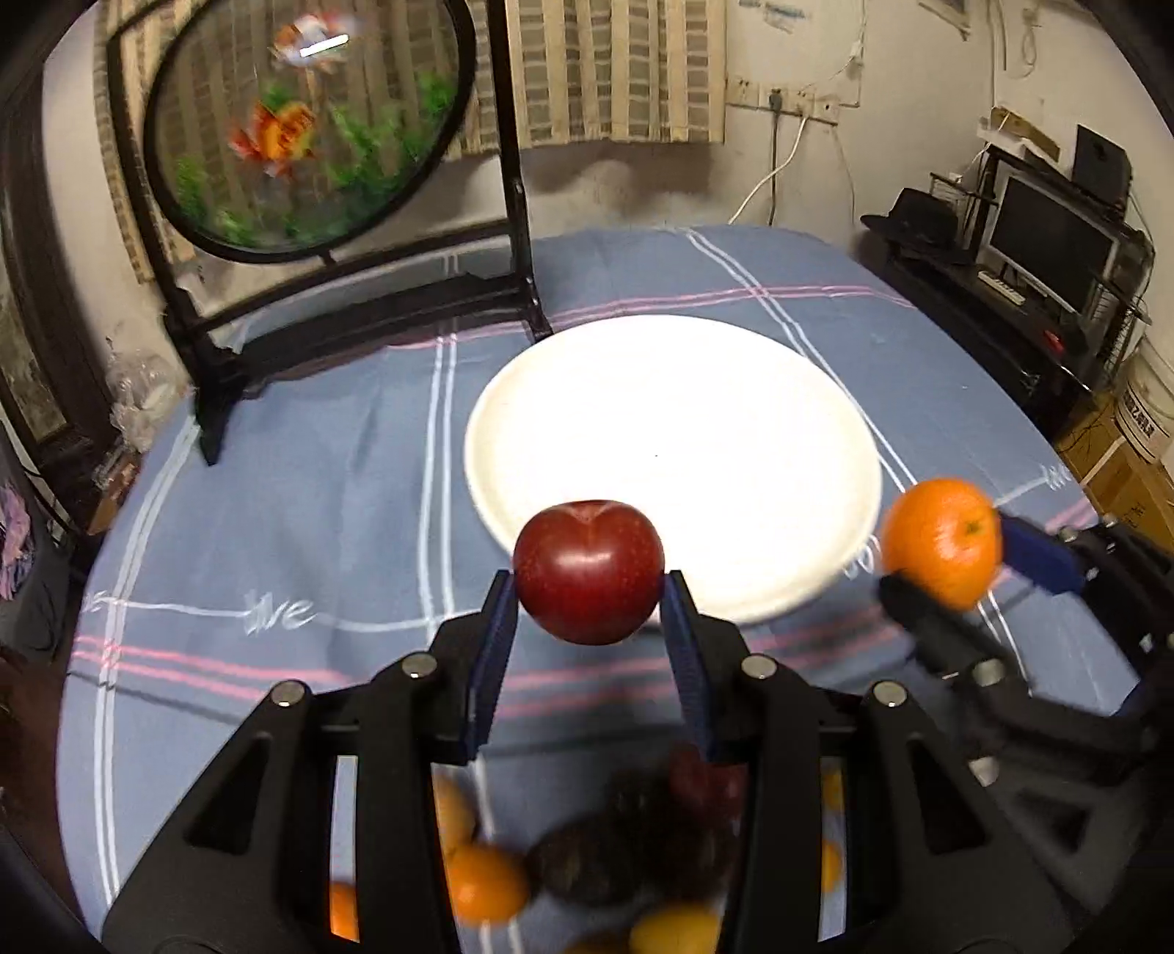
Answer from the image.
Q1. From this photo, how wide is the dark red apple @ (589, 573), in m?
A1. 0.039 metres.

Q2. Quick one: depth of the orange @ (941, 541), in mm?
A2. 97 millimetres.

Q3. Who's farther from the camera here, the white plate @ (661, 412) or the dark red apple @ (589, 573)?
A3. The white plate.

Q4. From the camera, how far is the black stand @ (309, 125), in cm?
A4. 22.5 centimetres.

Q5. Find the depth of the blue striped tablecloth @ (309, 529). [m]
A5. 0.258 metres.

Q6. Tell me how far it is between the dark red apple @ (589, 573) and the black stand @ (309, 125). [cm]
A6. 38.2 centimetres.

